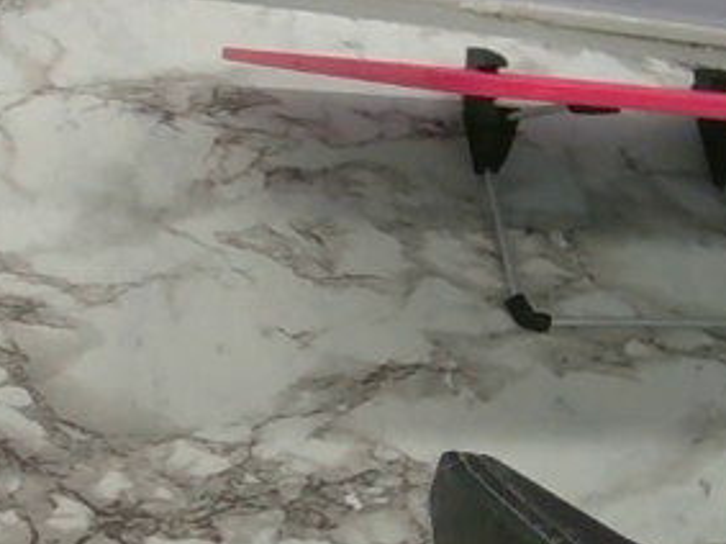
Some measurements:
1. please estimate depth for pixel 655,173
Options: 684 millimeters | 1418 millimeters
684 millimeters
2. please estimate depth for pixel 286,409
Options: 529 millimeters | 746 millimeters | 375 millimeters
529 millimeters
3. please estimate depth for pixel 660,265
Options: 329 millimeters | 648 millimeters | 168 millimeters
648 millimeters
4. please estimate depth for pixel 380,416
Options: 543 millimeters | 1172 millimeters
543 millimeters
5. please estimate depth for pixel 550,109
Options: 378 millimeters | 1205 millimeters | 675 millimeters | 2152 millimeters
675 millimeters
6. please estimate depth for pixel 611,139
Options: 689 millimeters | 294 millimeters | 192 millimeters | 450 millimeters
689 millimeters
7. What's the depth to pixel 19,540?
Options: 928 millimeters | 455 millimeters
455 millimeters
